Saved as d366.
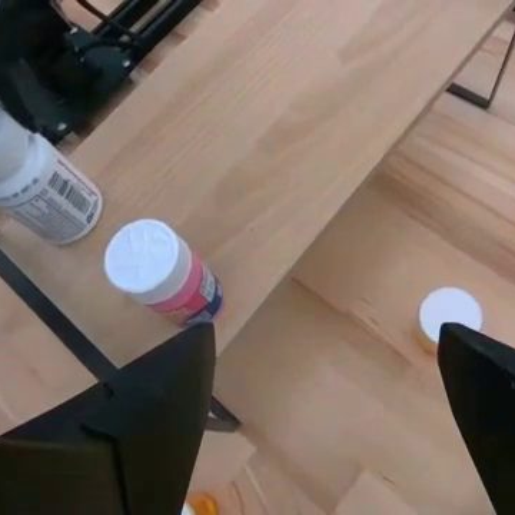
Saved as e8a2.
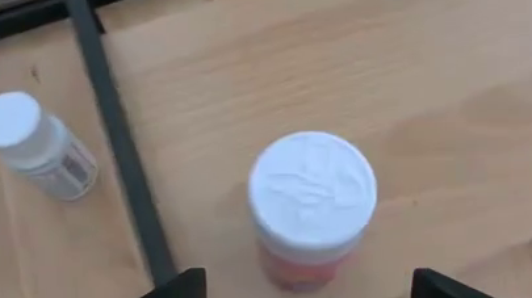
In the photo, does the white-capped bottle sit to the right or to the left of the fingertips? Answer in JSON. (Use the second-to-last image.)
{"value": "left"}

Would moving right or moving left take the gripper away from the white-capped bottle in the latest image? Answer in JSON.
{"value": "right"}

